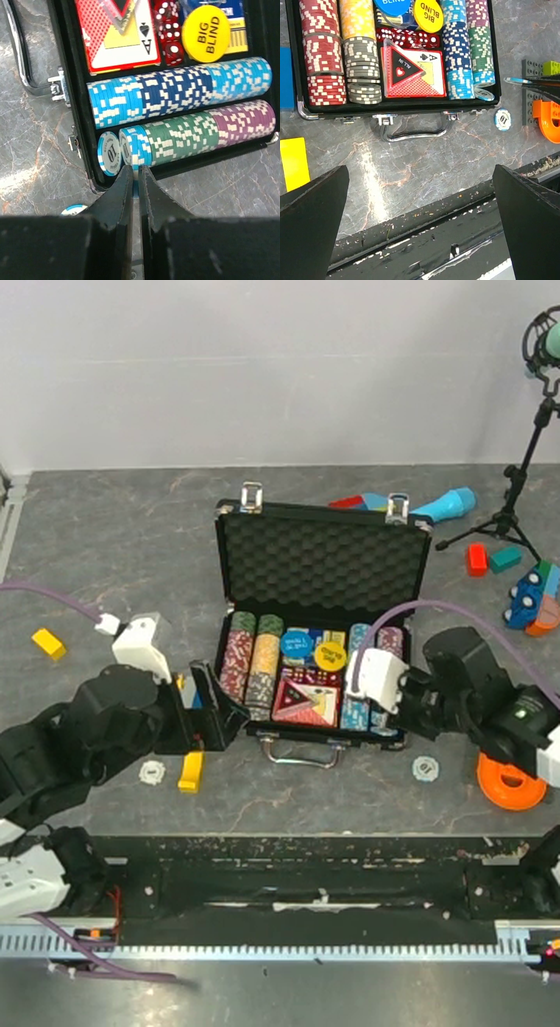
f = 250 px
How far off is the pale blue chip near [516, 81] from whoever took this picture?
I'd say 327 millimetres.
Should the TCP slide left or right to align with the pale blue chip near [516, 81]?
The pale blue chip near [516, 81]? right.
